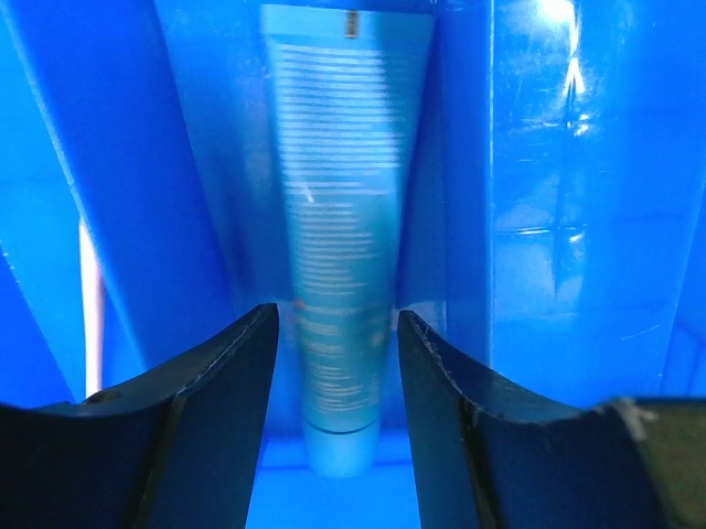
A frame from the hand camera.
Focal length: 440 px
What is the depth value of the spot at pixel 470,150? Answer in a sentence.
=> The camera is separated from the spot at pixel 470,150 by 12.8 cm.
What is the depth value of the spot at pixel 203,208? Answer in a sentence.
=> The camera is separated from the spot at pixel 203,208 by 14.1 cm.
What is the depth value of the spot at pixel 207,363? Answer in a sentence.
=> The camera is separated from the spot at pixel 207,363 by 9.4 cm.
